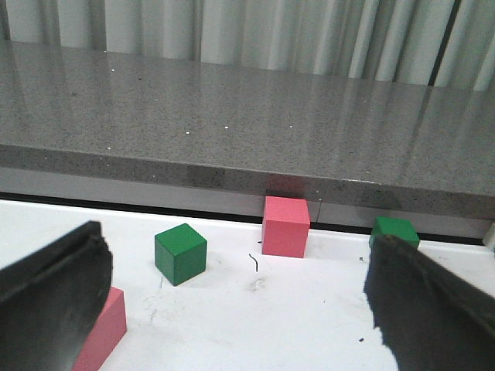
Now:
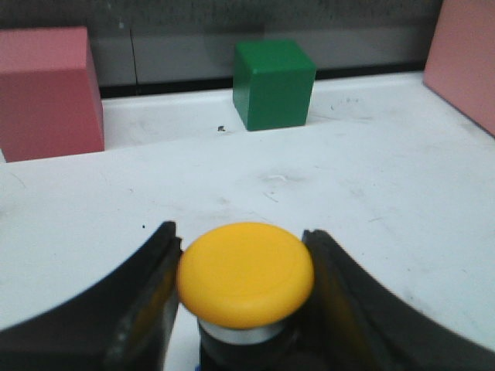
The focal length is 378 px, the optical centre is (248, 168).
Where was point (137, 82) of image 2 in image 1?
[316, 221]
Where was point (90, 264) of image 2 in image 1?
[303, 311]
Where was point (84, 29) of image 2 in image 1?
[305, 201]
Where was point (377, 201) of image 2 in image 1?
hidden
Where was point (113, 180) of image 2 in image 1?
[308, 275]
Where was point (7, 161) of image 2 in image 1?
[262, 253]
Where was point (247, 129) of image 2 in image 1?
hidden
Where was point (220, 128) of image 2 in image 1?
[360, 258]
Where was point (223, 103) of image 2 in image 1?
[362, 243]
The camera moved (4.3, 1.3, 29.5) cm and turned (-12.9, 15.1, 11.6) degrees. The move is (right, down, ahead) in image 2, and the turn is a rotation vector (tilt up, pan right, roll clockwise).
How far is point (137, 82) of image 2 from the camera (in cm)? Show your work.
In image 1: (316, 221)
Lens distortion: small
Without the rotation = (316, 221) rotated by (12.9, -15.1, -11.6) degrees = (216, 131)
Parallax in x = 216 − 137 = 79 px
Pixels from centre = 216 − 248 = -32 px
Depth = (focal length × move right − pixels from centre × move ahead) / parallax = (378 × 4.3 − (-32) × 29.5) / 79 = (1625.4 − (-944)) / 79 = 2569.4 / 79 = 32.5 cm
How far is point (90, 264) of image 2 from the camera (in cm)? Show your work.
In image 1: (303, 311)
Lens distortion: small
Without the rotation = (303, 311) rotated by (12.9, -15.1, -11.6) degrees = (220, 216)
Parallax in x = 220 − 90 = 130 px
Pixels from centre = 220 − 248 = -28 px
Depth = (focal length × move right − pixels from centre × move ahead) / parallax = (378 × 4.3 − (-28) × 29.5) / 130 = (1625.4 − (-826)) / 130 = 2451.4 / 130 = 18.9 cm
